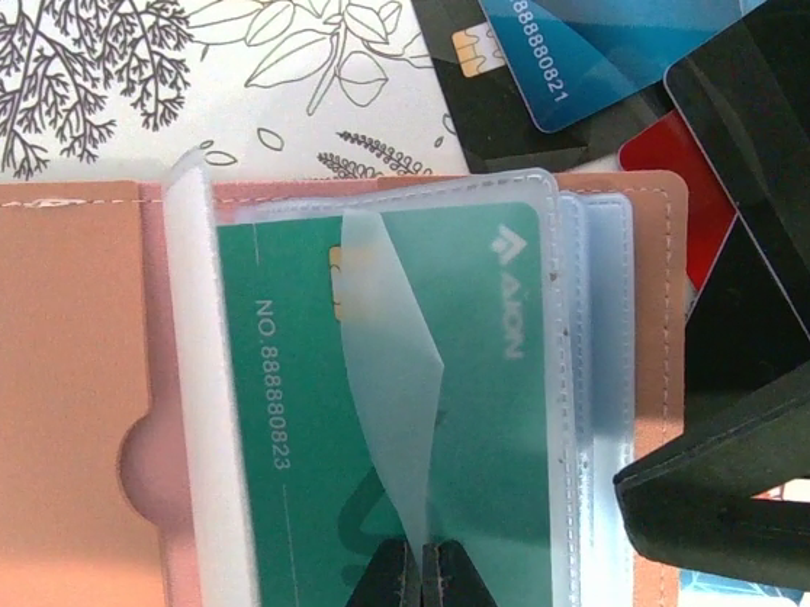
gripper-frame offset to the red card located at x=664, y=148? 0.046 meters right / 0.055 meters up / 0.054 meters forward
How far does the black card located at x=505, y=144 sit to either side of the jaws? 0.015 meters right
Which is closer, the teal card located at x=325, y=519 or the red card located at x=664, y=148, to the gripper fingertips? the teal card
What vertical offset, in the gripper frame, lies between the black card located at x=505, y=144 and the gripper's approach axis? 0.056 meters up
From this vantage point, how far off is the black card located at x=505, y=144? 0.120 meters
